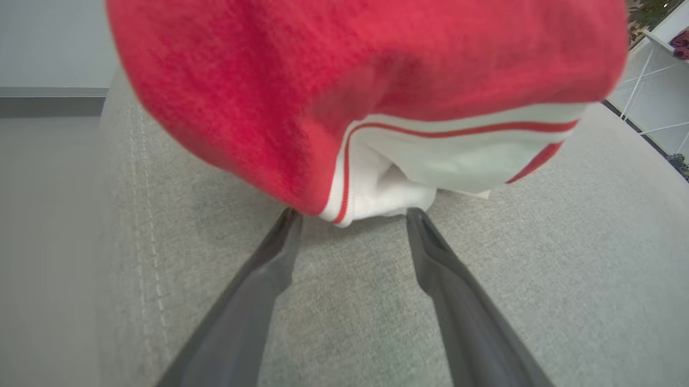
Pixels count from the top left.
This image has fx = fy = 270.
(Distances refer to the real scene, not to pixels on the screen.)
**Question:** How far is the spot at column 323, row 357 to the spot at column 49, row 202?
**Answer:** 55.4 cm

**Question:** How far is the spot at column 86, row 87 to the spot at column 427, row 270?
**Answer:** 64.0 cm

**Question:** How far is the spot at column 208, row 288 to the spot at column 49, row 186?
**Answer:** 52.4 cm

